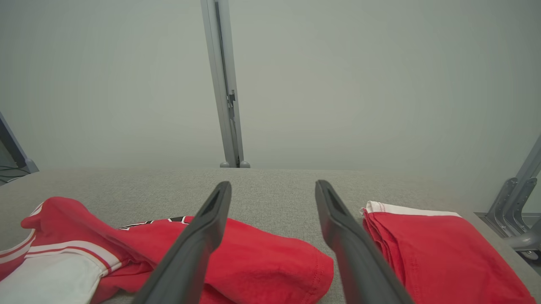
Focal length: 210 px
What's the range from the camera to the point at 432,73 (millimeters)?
It's 569 mm away.
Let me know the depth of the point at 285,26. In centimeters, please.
Roughly 57.1 cm from the viewpoint.
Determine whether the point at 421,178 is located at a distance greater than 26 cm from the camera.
Yes.
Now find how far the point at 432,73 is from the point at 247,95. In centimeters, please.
Approximately 54.1 cm.
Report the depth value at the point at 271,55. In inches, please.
24.1 in.
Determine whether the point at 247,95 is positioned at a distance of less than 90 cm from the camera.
Yes.
